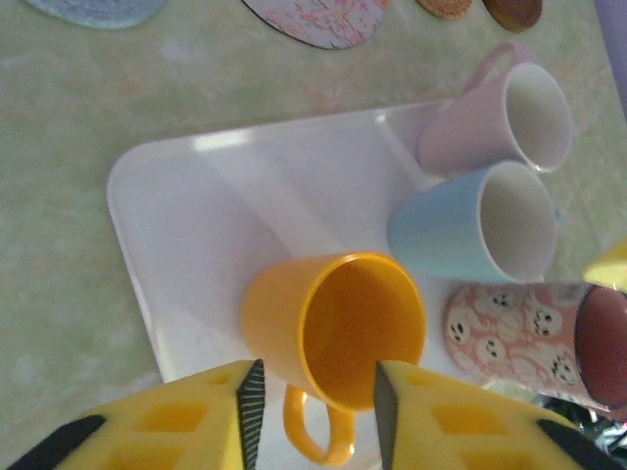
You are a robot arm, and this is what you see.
**If every pixel's x is replaced by image width minus x, does the yellow cup at pixel 323,317 then sit to the left or right of the blue cup at pixel 507,206?**
right

**Someone told to hand over the right one of the blue cup at pixel 507,206 and the yellow cup at pixel 323,317, as seen in this photo, gives the blue cup at pixel 507,206. Was that wrong?**
no

**If you covered the half of the photo that does show the ghost-print cup at pixel 552,338, which half would stay visible, left or right?**
left

